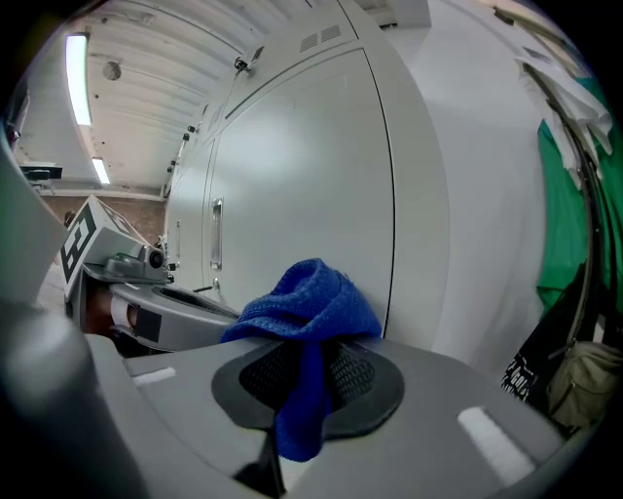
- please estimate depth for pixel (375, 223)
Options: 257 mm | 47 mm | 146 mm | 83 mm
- 83 mm
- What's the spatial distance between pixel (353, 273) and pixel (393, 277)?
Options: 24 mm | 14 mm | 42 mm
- 24 mm
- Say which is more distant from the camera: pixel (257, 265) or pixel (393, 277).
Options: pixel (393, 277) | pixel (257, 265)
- pixel (257, 265)
